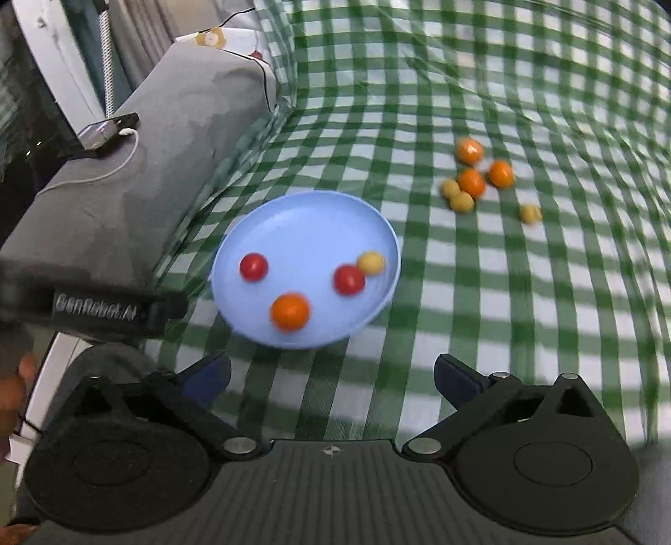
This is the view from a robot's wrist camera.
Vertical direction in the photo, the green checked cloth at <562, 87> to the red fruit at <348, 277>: down.
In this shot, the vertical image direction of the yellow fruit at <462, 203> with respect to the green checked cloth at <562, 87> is down.
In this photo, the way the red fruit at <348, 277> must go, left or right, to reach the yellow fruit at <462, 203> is right.
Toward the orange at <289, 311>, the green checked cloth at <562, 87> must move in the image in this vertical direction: down.
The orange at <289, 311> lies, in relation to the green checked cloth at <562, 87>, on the left side of it in the image.
